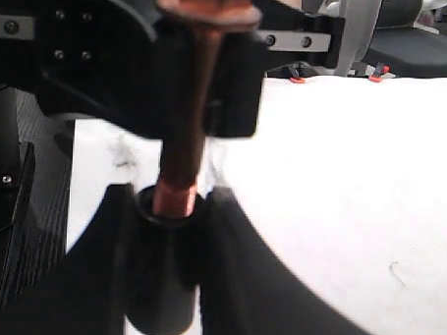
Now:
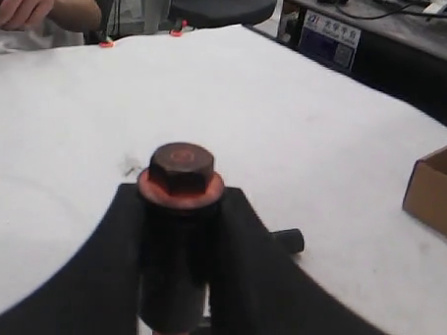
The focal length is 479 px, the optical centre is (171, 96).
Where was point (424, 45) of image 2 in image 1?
out of view
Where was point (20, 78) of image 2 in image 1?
hidden
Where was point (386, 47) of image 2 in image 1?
out of view
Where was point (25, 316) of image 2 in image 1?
on the gripper
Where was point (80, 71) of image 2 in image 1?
[269, 103]
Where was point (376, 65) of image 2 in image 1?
out of view
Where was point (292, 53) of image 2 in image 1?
out of view
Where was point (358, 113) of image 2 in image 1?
out of view
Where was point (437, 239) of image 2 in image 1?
out of view
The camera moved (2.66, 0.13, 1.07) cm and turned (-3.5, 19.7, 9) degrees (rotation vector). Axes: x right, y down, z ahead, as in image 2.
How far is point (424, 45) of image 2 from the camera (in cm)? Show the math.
Same point in image 1: out of view, so can't triangulate
Depth by eye: about 62.4 cm
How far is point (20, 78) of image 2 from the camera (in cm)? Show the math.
Same point in image 1: hidden, so can't triangulate
Depth by eye: about 61.6 cm
